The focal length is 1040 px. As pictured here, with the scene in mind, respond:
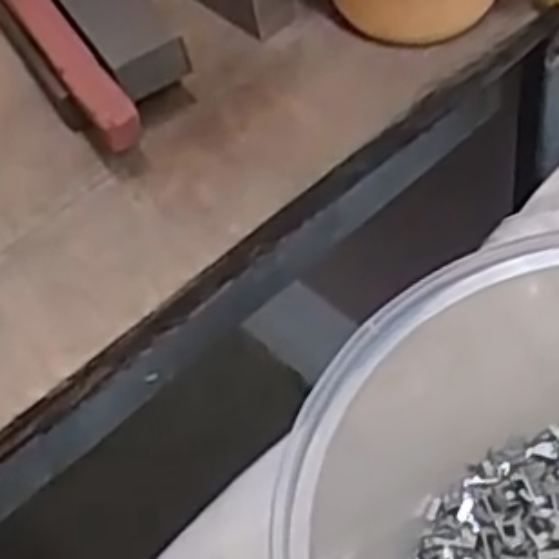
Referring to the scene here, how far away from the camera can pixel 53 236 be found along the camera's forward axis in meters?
0.320

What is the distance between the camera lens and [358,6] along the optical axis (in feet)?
1.096

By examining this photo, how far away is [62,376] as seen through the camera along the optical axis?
291mm

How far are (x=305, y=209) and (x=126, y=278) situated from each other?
5.9 centimetres

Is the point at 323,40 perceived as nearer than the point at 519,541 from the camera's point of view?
No

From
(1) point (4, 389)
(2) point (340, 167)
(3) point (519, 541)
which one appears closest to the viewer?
(3) point (519, 541)

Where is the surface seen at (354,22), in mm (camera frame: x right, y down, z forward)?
(25, -85, 345)

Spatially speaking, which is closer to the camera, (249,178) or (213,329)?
(249,178)

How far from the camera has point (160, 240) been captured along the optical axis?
12.18 inches

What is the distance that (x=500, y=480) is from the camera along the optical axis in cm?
26.1

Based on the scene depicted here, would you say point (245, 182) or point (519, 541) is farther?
point (245, 182)

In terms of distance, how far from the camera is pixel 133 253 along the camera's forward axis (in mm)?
308

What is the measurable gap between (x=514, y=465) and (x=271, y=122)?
13.8cm

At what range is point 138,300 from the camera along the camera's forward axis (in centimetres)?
29.7

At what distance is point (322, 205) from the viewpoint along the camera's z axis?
0.324 meters

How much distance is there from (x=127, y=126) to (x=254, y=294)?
81 mm

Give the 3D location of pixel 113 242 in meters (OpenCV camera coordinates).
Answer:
(-0.049, -0.011, 0.312)

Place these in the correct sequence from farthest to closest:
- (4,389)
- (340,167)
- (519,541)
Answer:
1. (340,167)
2. (4,389)
3. (519,541)

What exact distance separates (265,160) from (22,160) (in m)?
0.081

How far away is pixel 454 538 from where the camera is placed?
10.12 inches

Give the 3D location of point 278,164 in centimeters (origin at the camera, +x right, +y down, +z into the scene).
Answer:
(0.0, -3.6, 32.4)

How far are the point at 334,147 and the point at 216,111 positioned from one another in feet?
0.148

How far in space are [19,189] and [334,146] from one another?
10.1cm
